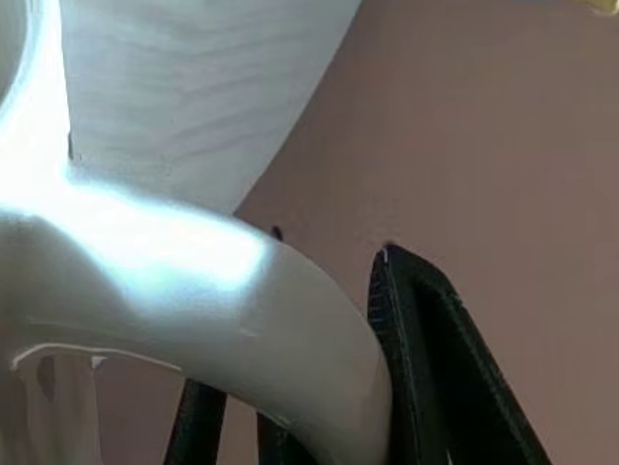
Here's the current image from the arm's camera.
- depth from camera for the surface at column 395, row 6
Use meters. Answer in a sentence.
- The surface at column 395, row 6 lies at roughly 0.507 m from the camera.
- is the camera less than 0.8 m away from the surface at column 532, row 142
- Yes.
- What is the depth value of the surface at column 492, row 292? Use meters. Answer in a sentence.
- From the viewpoint of this photo, the surface at column 492, row 292 is 0.501 m away.
- Let me know the depth of the surface at column 546, row 304. Use meters. Answer in a sentence.
- Seen from the camera, the surface at column 546, row 304 lies at a depth of 0.483 m.
